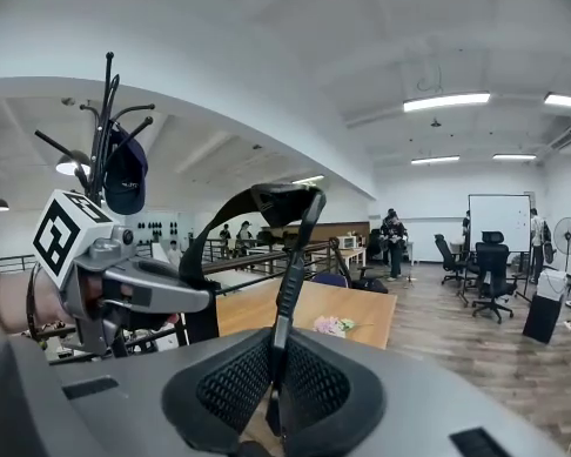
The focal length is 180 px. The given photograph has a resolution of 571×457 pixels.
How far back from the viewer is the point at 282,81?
1.825 meters

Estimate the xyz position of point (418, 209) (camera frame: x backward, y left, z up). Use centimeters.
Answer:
(-441.8, -379.9, 59.8)

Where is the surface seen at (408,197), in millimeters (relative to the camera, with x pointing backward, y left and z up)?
(-4588, -3554, 939)

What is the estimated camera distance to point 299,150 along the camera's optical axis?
2.019 m

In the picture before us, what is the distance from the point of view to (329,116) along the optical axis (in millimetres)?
2725

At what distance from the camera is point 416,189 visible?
14.554 feet

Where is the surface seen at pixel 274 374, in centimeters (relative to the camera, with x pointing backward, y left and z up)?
(-8.2, 0.6, -8.3)

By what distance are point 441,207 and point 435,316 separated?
139.76 inches

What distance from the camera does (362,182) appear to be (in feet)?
12.646

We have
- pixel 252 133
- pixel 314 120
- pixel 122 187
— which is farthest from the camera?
pixel 314 120

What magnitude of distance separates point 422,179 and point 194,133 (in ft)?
19.485

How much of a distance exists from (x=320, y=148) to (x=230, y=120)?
145.5cm

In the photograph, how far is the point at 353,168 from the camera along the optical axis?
341.8cm

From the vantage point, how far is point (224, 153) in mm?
4309

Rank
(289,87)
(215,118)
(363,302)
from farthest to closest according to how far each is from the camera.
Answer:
(289,87), (215,118), (363,302)

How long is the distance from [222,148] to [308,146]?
279.5 cm

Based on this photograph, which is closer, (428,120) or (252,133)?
(252,133)

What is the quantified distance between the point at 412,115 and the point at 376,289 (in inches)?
133.94

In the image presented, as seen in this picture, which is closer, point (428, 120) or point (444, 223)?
point (428, 120)

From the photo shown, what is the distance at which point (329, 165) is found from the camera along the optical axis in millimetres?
2621

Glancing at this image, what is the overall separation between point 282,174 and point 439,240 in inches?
184.26

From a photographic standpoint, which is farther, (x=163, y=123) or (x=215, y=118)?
(x=163, y=123)

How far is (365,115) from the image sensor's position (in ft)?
9.982
